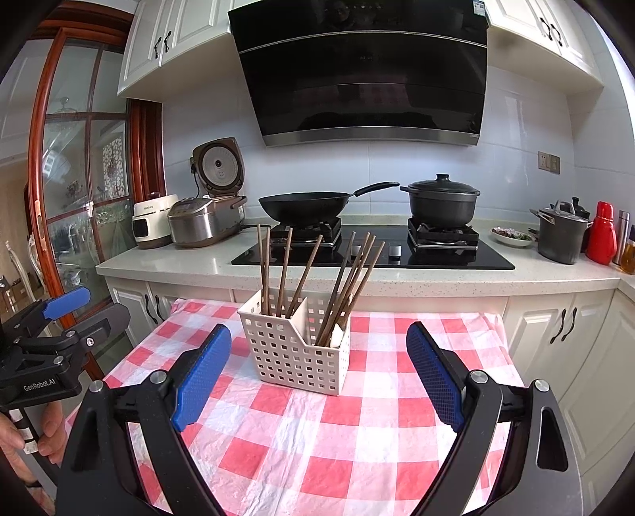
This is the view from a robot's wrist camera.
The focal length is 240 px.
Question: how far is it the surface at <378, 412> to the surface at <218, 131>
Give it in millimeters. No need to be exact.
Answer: 1296 millimetres.

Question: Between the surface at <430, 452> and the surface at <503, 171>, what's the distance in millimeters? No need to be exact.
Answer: 1156 millimetres.

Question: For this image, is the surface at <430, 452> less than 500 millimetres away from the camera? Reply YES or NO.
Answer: YES.

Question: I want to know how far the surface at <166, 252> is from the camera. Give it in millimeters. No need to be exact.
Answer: 862 millimetres.

